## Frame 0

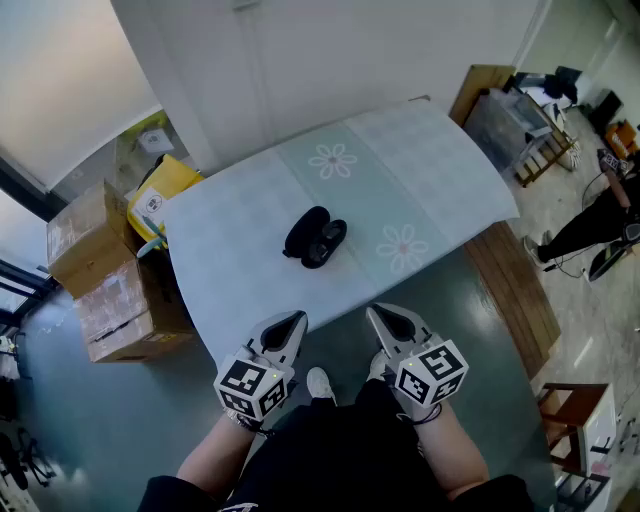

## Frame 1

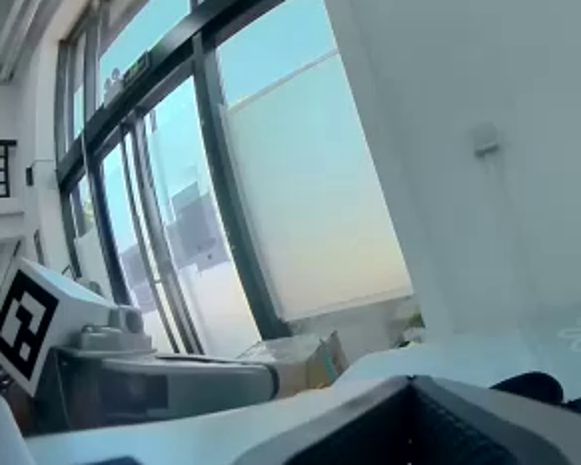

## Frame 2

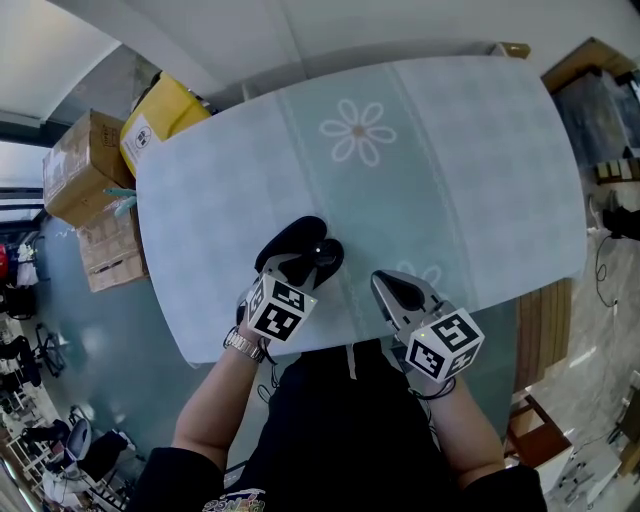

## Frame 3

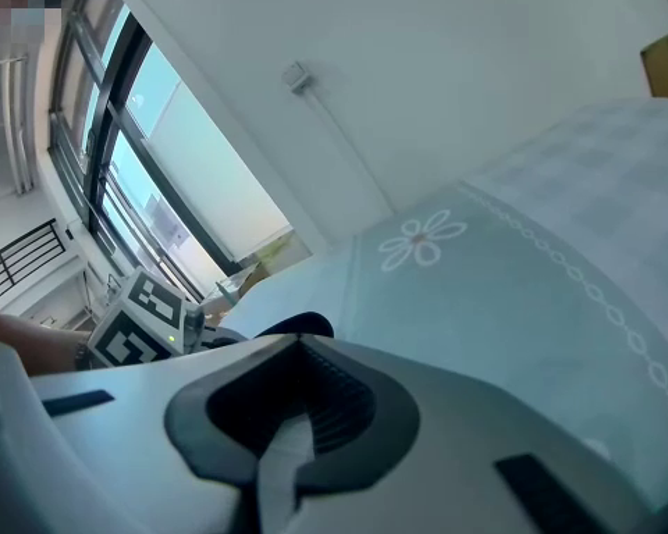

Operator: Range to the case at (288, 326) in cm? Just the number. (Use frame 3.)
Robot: 28
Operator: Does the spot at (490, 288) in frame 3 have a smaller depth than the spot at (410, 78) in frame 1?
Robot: yes
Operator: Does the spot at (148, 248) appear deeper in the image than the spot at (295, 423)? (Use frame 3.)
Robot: yes
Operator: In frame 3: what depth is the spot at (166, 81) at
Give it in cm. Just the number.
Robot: 76
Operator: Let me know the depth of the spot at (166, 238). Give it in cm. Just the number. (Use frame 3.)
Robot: 158
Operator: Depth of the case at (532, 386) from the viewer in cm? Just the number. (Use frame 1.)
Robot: 28
